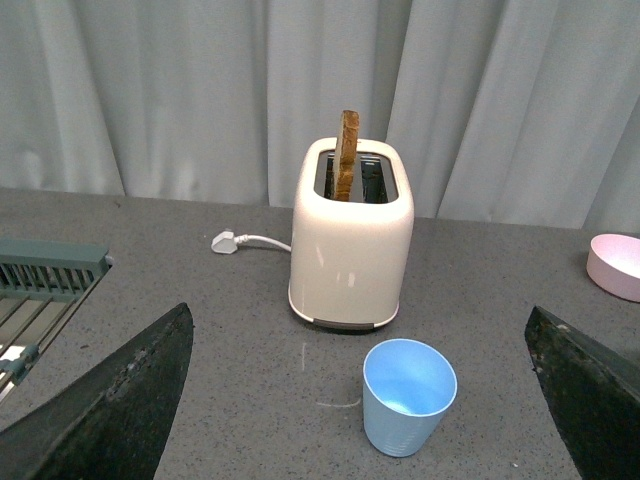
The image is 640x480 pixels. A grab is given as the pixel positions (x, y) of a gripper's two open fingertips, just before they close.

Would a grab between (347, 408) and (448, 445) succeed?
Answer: Yes

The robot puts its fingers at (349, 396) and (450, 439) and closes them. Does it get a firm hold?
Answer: Yes

